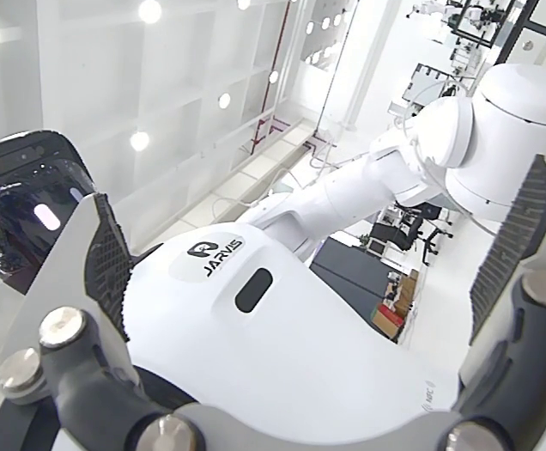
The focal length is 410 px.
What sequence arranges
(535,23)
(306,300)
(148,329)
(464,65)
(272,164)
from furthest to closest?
(272,164), (464,65), (535,23), (306,300), (148,329)

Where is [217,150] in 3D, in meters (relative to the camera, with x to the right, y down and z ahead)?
(-0.991, -1.234, 6.986)

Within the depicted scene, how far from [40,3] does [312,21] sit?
412.9cm

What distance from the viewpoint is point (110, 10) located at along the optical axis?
171.28 inches

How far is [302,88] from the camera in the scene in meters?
7.165

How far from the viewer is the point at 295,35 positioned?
21.803ft

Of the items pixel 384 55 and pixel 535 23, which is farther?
pixel 384 55

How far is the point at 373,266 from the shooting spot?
15.709ft

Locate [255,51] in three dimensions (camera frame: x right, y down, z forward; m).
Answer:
(-0.369, -2.759, 6.453)

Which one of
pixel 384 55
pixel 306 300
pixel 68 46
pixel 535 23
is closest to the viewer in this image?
pixel 306 300

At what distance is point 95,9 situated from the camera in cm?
422.3

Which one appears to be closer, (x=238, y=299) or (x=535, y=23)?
(x=238, y=299)

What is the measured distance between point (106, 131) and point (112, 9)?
147.1cm

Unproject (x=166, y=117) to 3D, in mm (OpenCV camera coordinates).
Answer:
(-1544, -1504, 5876)

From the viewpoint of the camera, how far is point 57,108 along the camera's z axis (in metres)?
4.546

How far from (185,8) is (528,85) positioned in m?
5.637

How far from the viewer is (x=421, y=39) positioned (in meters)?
5.765

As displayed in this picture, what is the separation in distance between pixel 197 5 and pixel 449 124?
5.717 meters

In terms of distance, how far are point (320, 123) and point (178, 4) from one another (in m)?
3.109

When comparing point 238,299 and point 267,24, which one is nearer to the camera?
point 238,299

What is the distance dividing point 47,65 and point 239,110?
3.315 m

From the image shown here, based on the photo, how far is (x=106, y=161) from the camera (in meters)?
5.498

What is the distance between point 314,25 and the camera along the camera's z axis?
21.613ft
